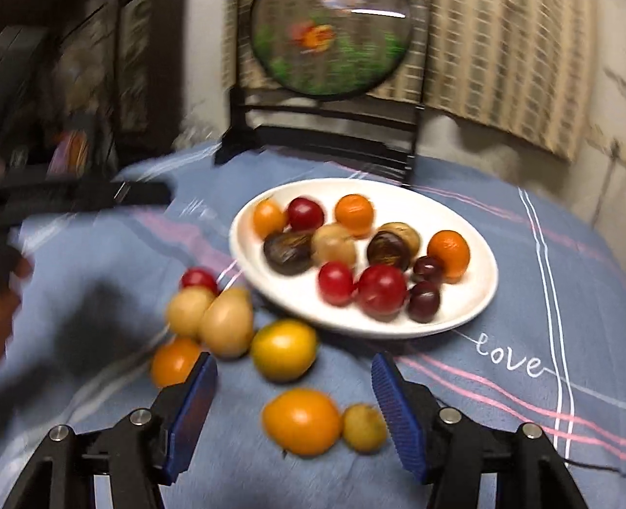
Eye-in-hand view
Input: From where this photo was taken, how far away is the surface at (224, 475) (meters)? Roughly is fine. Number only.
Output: 0.13
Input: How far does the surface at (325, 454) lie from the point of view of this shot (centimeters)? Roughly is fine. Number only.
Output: 14
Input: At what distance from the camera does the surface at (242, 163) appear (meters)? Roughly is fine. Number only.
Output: 0.51
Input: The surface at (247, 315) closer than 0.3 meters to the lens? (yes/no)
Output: yes
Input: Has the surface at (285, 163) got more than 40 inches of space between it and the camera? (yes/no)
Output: no
